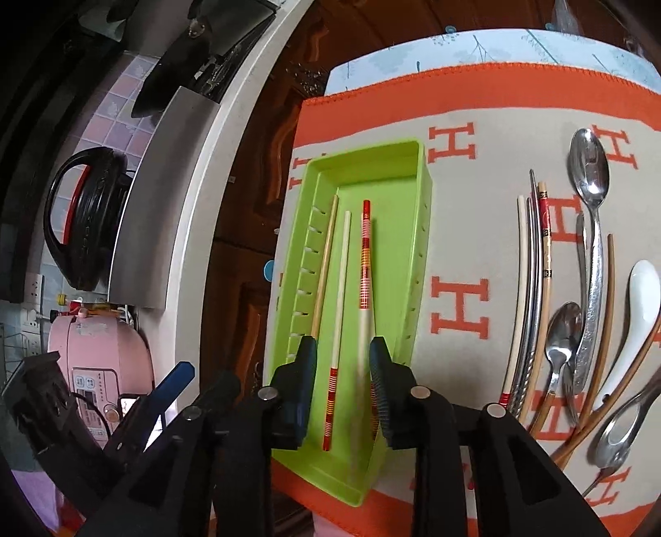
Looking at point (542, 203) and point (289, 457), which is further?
point (289, 457)

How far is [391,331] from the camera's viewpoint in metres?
0.205

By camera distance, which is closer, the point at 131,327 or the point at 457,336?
the point at 457,336

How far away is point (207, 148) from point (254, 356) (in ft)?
1.101

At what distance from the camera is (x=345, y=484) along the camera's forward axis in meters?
0.174

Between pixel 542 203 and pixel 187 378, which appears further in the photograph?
pixel 187 378

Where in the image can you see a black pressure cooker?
(86,218)

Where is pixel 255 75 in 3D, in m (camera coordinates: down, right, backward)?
(-0.355, -0.149, -0.304)

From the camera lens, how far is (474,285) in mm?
173

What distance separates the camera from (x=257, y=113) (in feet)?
1.137

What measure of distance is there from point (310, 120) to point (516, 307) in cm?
32.1

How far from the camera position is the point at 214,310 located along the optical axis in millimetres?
327

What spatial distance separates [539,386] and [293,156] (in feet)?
1.181

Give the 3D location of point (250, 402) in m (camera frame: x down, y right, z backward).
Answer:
(0.039, -0.030, -0.073)

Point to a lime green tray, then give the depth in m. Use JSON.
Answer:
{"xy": [421, 231], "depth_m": 0.172}

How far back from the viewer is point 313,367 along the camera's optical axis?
9.9 cm

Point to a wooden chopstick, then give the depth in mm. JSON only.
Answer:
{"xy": [324, 264], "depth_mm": 248}

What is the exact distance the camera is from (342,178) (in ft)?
0.794

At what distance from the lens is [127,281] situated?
0.791 ft

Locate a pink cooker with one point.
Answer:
(95,364)

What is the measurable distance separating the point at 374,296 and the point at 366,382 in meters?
0.076
